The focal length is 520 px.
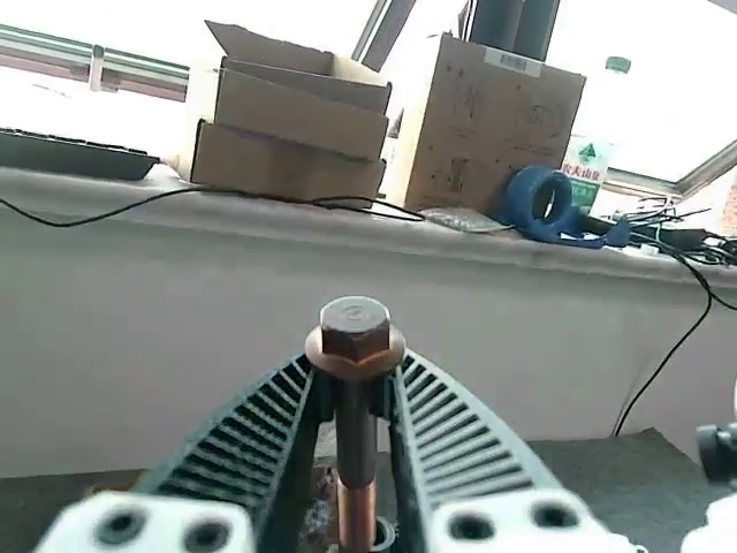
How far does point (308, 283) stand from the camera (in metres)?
0.48

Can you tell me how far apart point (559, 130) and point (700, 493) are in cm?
46.2

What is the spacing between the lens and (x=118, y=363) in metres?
0.44

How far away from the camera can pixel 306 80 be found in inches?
16.37

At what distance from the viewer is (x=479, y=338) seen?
580mm

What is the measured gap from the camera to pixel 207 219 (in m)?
0.41

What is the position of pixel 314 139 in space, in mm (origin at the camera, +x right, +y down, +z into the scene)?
(-45, -114, 436)

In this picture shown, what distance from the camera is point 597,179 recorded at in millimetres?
645

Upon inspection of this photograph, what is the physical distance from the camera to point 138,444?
466 mm

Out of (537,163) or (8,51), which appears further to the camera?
(8,51)

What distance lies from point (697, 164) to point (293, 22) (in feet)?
3.37

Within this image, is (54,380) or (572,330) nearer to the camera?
(54,380)

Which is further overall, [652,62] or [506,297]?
[652,62]

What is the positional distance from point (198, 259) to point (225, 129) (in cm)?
10.9

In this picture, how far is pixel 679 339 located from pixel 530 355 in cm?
24.7

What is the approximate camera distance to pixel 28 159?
1.167ft

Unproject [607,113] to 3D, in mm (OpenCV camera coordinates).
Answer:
(287, -195, 624)
